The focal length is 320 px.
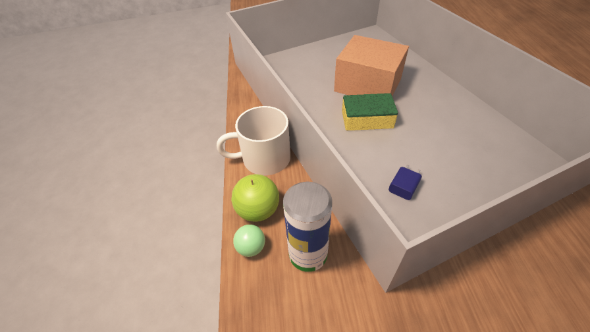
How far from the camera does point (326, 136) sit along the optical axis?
0.594 metres

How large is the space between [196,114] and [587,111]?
1.533 metres

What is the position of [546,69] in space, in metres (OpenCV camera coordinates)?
(0.401, -0.154, 0.516)

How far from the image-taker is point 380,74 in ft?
1.978

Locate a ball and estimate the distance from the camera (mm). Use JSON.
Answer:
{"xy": [249, 240], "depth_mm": 420}

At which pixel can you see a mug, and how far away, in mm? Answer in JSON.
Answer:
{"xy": [264, 151], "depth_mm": 498}

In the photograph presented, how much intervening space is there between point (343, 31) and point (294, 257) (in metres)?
0.642

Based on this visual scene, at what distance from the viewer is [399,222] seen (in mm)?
472

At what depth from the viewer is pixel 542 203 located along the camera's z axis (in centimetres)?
45.1

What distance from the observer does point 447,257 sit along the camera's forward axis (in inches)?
16.70

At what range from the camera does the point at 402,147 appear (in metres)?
0.569

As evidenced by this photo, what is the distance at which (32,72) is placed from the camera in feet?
6.543

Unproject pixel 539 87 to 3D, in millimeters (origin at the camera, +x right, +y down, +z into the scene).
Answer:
(405, -130, 535)

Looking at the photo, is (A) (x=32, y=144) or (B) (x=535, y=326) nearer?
(B) (x=535, y=326)

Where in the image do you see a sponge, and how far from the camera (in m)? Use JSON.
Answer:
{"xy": [369, 111], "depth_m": 0.576}

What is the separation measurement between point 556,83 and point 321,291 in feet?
1.597

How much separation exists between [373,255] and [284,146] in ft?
0.703

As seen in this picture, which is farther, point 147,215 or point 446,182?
point 147,215

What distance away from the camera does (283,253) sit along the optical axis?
0.450m

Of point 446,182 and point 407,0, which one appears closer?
point 446,182

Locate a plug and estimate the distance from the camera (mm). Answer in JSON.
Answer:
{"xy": [405, 182], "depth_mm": 492}
